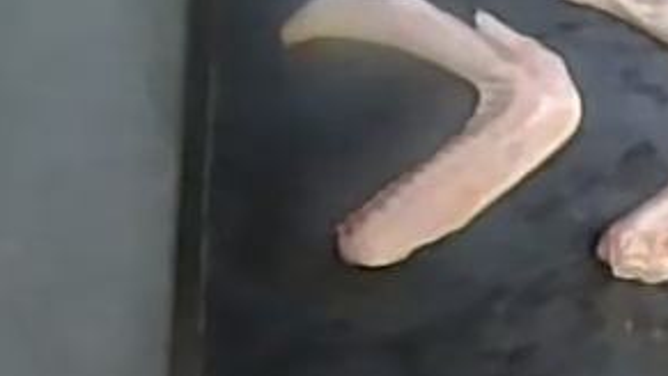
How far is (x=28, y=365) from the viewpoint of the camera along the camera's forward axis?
616 mm

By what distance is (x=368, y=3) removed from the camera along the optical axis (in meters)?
0.546

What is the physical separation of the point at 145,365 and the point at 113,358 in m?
0.014

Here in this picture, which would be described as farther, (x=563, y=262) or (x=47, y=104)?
(x=47, y=104)

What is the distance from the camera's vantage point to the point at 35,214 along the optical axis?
631 millimetres

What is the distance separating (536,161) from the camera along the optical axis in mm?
528

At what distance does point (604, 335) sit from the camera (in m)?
0.526

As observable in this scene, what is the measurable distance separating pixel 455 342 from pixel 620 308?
0.062m

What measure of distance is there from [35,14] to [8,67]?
25 millimetres

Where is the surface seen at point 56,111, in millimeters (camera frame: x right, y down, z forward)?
(-118, -33, 634)

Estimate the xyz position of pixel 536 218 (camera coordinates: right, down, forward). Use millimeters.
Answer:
(74, 11, 531)

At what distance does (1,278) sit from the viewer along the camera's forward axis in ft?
2.054

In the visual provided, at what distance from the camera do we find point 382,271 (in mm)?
534

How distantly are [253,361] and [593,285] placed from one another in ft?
0.416

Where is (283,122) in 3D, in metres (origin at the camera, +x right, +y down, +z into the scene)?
(-0.019, -0.024, 0.547)

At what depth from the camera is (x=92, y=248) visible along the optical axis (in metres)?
0.625

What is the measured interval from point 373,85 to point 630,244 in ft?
0.364

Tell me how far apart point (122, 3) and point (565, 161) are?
21.4 centimetres

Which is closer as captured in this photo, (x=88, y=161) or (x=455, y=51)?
(x=455, y=51)

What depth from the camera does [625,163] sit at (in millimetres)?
531

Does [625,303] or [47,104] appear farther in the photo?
[47,104]
